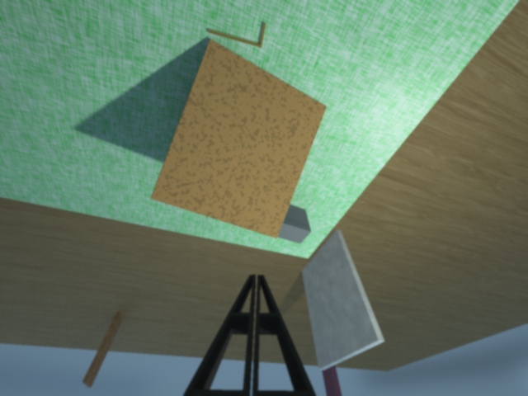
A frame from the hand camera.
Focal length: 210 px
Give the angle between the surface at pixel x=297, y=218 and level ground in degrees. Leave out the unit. 90
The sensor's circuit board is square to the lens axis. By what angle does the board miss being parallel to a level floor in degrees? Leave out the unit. 40
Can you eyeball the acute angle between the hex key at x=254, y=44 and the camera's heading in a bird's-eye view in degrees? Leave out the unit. 76
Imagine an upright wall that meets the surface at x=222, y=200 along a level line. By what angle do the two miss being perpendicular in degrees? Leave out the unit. 36
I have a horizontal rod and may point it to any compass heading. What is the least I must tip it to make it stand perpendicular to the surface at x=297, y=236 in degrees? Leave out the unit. 90
